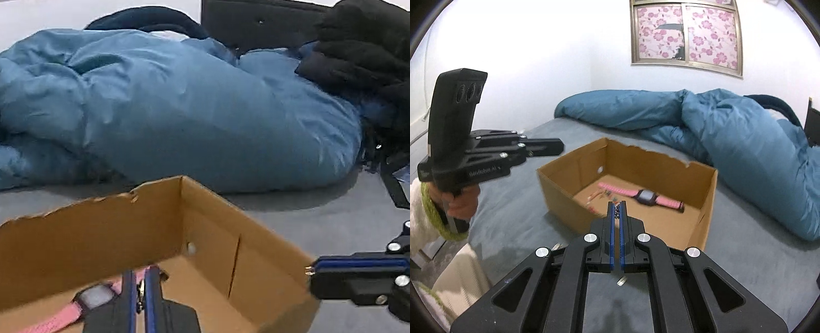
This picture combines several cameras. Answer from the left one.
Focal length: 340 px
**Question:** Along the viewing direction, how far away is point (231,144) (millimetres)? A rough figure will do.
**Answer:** 513

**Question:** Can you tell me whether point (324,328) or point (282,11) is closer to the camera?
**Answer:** point (324,328)

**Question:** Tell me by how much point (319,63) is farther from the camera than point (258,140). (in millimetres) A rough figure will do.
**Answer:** 320

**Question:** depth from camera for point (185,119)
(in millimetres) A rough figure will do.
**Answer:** 491

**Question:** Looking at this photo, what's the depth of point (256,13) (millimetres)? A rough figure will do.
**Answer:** 1389

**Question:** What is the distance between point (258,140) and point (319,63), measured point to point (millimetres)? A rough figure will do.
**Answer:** 456

